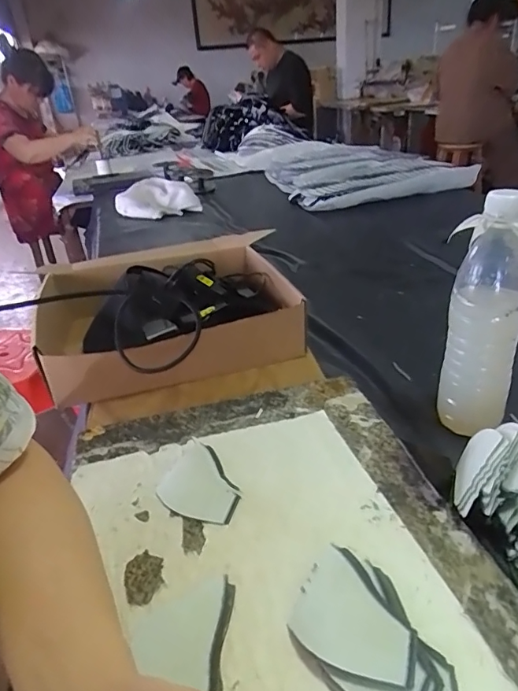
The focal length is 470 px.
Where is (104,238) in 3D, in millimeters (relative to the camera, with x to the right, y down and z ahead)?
(-419, -289, 1278)

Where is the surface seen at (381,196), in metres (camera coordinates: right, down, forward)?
(0.352, -0.429, 1.355)

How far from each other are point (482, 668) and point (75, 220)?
169.6 centimetres

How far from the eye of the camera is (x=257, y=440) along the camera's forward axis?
459 mm

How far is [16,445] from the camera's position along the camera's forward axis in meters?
0.32

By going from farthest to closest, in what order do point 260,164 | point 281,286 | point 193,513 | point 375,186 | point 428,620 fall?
point 260,164 > point 375,186 > point 281,286 > point 193,513 > point 428,620

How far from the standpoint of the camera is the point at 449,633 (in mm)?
292

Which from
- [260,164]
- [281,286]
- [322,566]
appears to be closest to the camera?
[322,566]

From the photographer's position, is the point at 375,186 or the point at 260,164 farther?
the point at 260,164

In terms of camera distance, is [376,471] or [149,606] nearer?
[149,606]

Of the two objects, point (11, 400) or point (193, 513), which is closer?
point (11, 400)

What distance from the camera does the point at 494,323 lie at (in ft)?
1.36

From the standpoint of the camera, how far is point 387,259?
3.362ft

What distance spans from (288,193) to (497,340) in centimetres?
118.0

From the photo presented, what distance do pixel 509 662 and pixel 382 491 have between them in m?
0.14

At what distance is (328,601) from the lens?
0.31m

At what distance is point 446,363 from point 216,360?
0.26 metres

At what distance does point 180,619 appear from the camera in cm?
31.1

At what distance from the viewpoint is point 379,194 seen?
134.8 cm

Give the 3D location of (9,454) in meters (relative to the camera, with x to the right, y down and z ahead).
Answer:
(-0.168, 0.073, 0.317)

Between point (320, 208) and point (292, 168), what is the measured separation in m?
0.29

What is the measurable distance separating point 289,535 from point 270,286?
0.43 m

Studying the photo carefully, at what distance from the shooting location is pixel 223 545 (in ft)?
1.18
